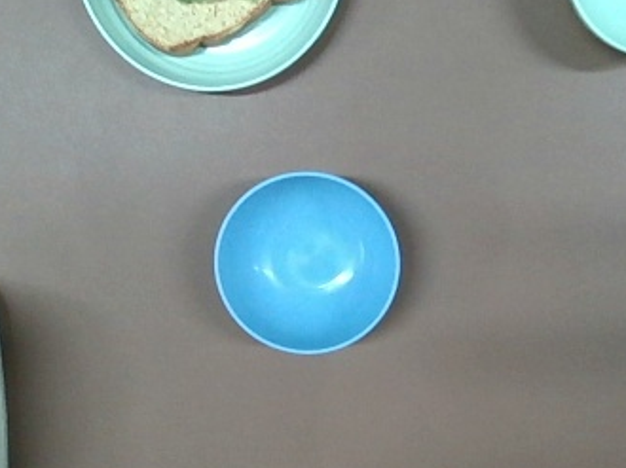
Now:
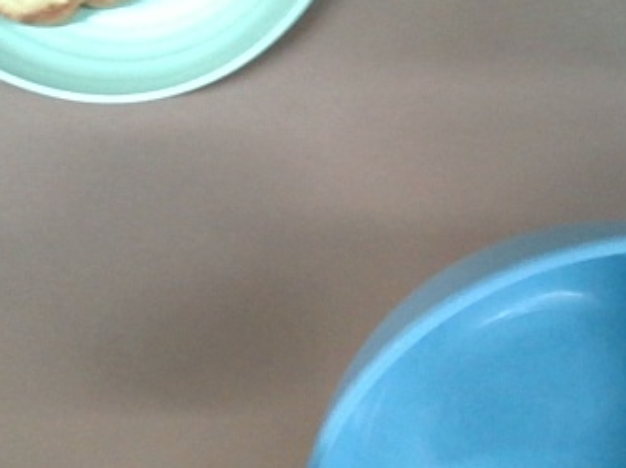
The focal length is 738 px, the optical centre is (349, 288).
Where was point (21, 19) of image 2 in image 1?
[170, 50]
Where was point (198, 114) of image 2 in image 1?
[260, 104]
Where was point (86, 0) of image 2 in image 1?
[203, 40]
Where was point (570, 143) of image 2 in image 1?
[474, 115]
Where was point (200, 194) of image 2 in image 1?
[259, 151]
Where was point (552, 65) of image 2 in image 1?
[459, 70]
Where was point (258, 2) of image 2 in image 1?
[293, 38]
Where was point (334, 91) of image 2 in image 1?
[336, 89]
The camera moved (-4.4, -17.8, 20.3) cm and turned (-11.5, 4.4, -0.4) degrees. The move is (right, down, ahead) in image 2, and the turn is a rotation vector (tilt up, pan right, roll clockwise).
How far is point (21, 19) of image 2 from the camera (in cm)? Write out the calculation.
Same point in image 1: (170, 50)
Lens distortion: small
With the camera's turn undone = (170, 50) rotated by (11.5, -4.4, 0.4) degrees = (91, -137)
Shift in y = -137 - 19 = -156 px
Pixels from centre = -137 - 288 = -425 px
Depth = (focal length * move down - pixels from centre * move ahead) / shift = (738 * (-17.8) - (-425) * 20.3) / (-156) = (-13136.4 - (-8627.5)) / (-156) = -4508.9 / (-156) = 28.9 cm
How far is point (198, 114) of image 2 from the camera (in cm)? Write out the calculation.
Same point in image 1: (260, 104)
Lens distortion: small
With the camera's turn undone = (260, 104) rotated by (11.5, -4.4, 0.4) degrees = (195, -69)
Shift in y = -69 - 114 = -183 px
Pixels from centre = -69 - 288 = -357 px
Depth = (focal length * move down - pixels from centre * move ahead) / shift = (738 * (-17.8) - (-357) * 20.3) / (-183) = (-13136.4 - (-7247.1)) / (-183) = -5889.3 / (-183) = 32.2 cm
